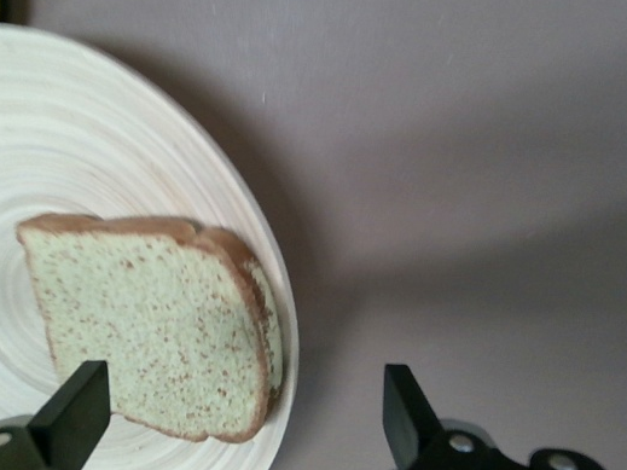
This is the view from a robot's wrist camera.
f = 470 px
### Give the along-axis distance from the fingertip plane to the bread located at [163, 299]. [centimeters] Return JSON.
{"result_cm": 5.4}

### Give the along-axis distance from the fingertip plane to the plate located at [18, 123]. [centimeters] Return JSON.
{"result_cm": 8.6}

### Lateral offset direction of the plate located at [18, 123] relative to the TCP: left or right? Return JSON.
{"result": "left"}

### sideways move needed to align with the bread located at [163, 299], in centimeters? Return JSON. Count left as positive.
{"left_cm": 4.3}

